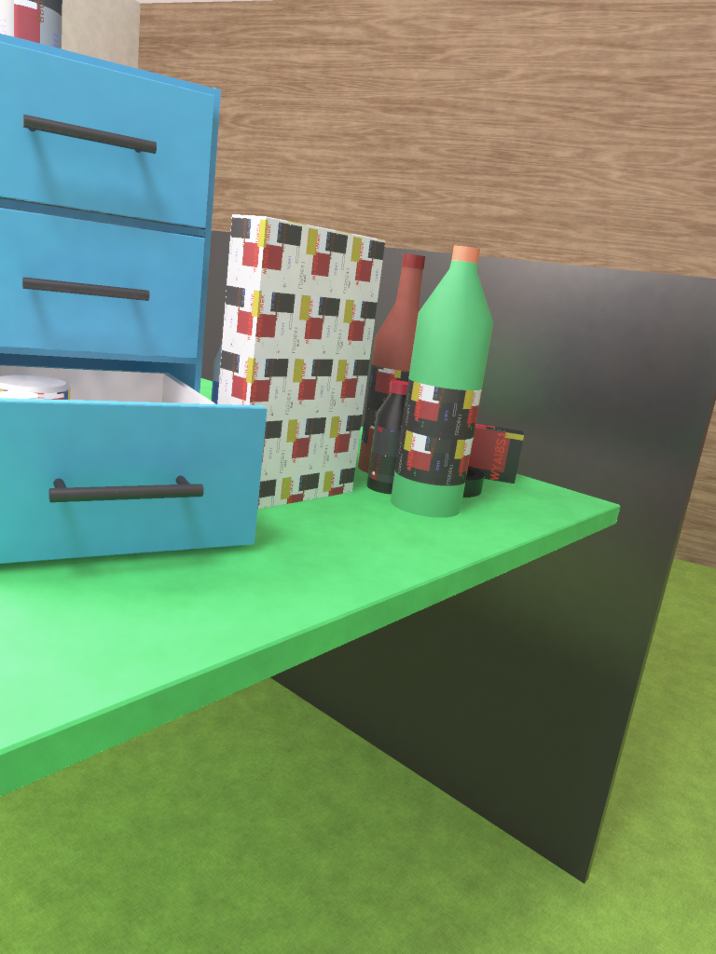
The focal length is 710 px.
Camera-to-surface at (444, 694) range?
Approx. 64.9 inches
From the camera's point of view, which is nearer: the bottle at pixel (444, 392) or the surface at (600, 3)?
The bottle at pixel (444, 392)
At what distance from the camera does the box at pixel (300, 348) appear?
Approx. 30.6 inches
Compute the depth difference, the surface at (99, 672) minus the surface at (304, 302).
Approx. -12.1 inches
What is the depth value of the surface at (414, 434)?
Approx. 33.0 inches
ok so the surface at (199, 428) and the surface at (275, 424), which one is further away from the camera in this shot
The surface at (275, 424)
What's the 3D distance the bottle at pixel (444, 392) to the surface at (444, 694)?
Approx. 40.7 inches
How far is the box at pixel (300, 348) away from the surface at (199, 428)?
Approx. 8.0 inches
